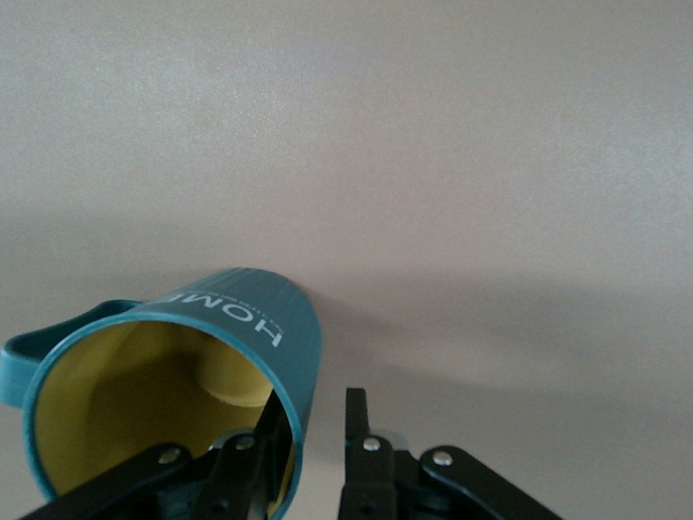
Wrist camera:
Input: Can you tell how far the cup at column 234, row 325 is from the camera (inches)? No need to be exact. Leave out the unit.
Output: 5
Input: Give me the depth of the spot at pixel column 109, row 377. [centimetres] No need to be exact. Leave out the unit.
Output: 17
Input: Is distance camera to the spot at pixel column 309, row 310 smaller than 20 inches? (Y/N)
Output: Y
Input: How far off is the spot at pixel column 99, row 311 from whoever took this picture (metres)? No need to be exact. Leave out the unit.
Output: 0.18
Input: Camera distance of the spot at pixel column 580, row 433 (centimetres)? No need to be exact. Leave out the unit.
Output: 22
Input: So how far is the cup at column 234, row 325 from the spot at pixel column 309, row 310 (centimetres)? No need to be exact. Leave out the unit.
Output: 8
